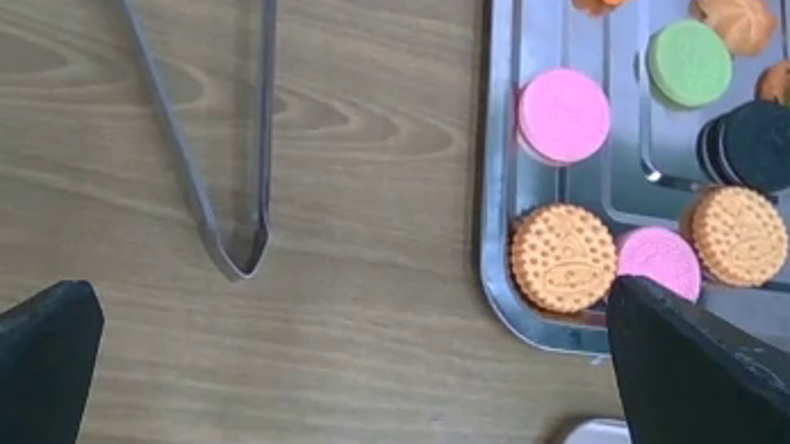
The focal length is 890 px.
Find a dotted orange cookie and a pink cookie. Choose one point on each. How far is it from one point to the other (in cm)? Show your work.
Dotted orange cookie: at (563, 247), depth ~ 39.3 cm
Pink cookie: at (563, 103), depth ~ 41.4 cm
Gap across the image ~ 6.6 cm
Depth gap = 41.4 - 39.3 = 2.1 cm
Total distance = sqrt(gap across the image**2 + depth gap**2) = sqrt(6.6**2 + 2.1**2) = 6.9 cm
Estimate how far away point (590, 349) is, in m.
0.386
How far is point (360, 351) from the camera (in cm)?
37.0
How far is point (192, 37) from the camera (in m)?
0.382
